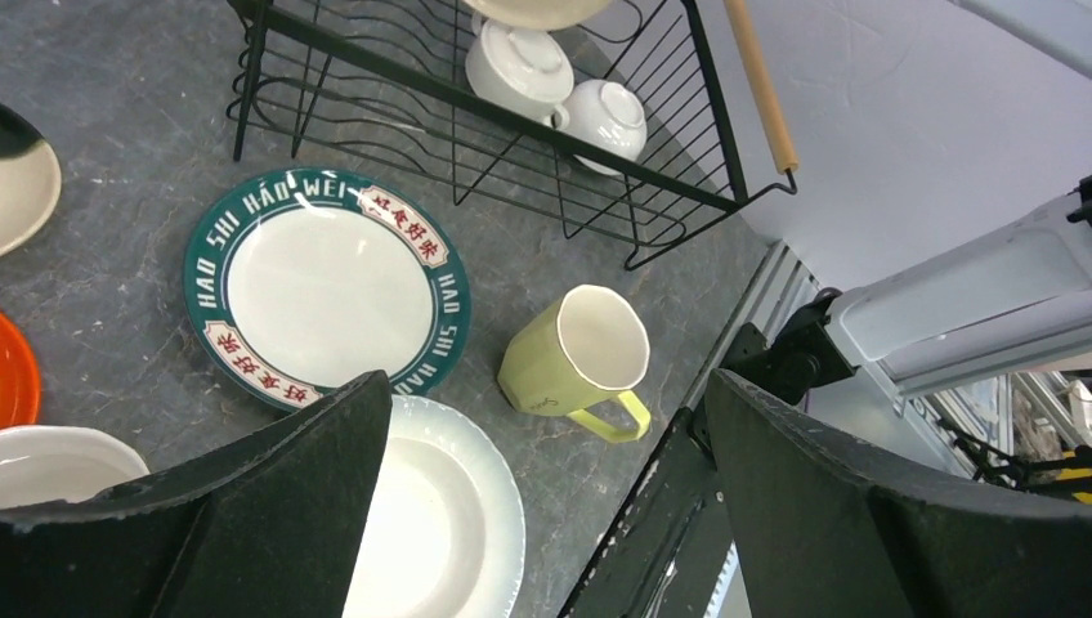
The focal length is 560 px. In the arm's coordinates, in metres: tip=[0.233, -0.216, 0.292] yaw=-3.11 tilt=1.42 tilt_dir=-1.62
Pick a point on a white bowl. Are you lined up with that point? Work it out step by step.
White bowl: at (62, 462)
Going straight down, the gripper lands at: (337, 524)
Error right in the image ≈ -0.131 m
Error up in the image ≈ 0.002 m
Image right, in the arm's axes = (cos(yaw), sin(yaw)) = (cos(-3.11), sin(-3.11)) = (-1.000, -0.032)
Image up, in the arm's axes = (-sin(yaw), cos(yaw)) = (0.032, -1.000)
Move = error right × image right + error up × image up = -0.131 × (-1.000, -0.032) + 0.002 × (0.032, -1.000) = (0.131, 0.002) m
Target = tip + move = (0.233, -0.216) + (0.131, 0.002) = (0.364, -0.214) m
Distance to move = √(0.131² + 0.002²) = 0.131 m
Lined up (within 0.02 m)? 0.131 ≥ 0.02, so no
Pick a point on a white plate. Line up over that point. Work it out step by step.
White plate: at (444, 534)
Going straight down, the gripper lands at: (337, 524)
Error right in the image ≈ 0.072 m
Error up in the image ≈ -0.002 m
Image right, in the arm's axes = (cos(yaw), sin(yaw)) = (cos(-3.11), sin(-3.11)) = (-1.000, -0.032)
Image up, in the arm's axes = (-sin(yaw), cos(yaw)) = (0.032, -1.000)
Move = error right × image right + error up × image up = 0.072 × (-1.000, -0.032) + (-0.002) × (0.032, -1.000) = (-0.072, 0.000) m
Target = tip + move = (0.233, -0.216) + (-0.072, 0.000) = (0.161, -0.216) m
Distance to move = √((-0.072)² + 0.000²) = 0.072 m
Lined up before moving (within 0.02 m)? 0.072 ≥ 0.02, so no
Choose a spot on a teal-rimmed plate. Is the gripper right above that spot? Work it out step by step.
Teal-rimmed plate: at (323, 276)
Going straight down, the gripper lands at: (337, 524)
Error right in the image ≈ -0.044 m
Error up in the image ≈ 0.171 m
Image right, in the arm's axes = (cos(yaw), sin(yaw)) = (cos(-3.11), sin(-3.11)) = (-1.000, -0.032)
Image up, in the arm's axes = (-sin(yaw), cos(yaw)) = (0.032, -1.000)
Move = error right × image right + error up × image up = -0.044 × (-1.000, -0.032) + 0.171 × (0.032, -1.000) = (0.049, -0.170) m
Target = tip + move = (0.233, -0.216) + (0.049, -0.170) = (0.282, -0.386) m
Distance to move = √(0.049² + (-0.170)²) = 0.177 m
Lined up (within 0.02 m)? 0.177 ≥ 0.02, so no
